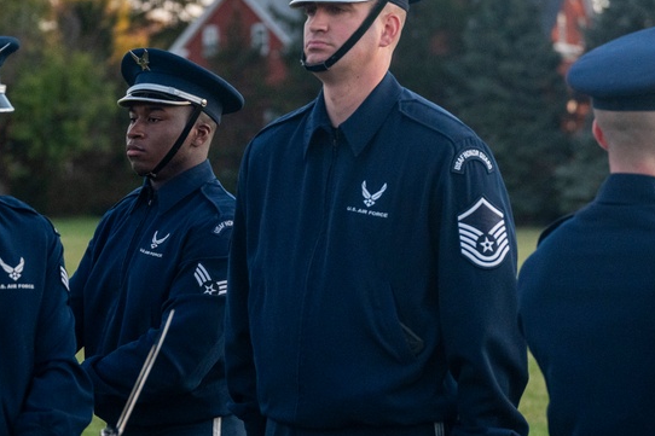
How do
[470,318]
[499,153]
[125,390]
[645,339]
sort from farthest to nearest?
1. [499,153]
2. [125,390]
3. [470,318]
4. [645,339]

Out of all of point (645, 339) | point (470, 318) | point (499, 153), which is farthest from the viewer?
point (499, 153)

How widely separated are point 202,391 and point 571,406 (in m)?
2.23

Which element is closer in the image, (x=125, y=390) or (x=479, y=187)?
(x=479, y=187)

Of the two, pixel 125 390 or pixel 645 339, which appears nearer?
pixel 645 339

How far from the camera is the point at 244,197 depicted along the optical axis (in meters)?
4.68

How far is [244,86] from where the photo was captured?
54602mm

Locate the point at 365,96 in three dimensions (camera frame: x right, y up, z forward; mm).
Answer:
(125, 400, 4371)

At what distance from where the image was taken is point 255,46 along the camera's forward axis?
5600 centimetres

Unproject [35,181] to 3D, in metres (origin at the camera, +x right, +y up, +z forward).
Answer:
(-11.93, 1.48, 55.06)

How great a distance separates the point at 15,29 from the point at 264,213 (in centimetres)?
5502

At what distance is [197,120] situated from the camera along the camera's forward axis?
224 inches

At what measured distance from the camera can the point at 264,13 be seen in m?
59.7

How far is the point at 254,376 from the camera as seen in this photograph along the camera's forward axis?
179 inches

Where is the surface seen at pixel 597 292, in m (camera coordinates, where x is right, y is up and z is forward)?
(0.67, -0.18, 3.25)

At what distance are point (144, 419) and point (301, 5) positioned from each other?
1762mm

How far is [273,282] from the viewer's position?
4348 millimetres

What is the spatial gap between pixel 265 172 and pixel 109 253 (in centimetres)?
126

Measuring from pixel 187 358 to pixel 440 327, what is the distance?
1.30m

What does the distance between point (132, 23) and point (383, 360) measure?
69.6 m

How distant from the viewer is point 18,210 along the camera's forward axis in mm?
4279

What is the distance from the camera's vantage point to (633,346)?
317 cm

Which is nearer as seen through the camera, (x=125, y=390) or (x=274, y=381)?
(x=274, y=381)
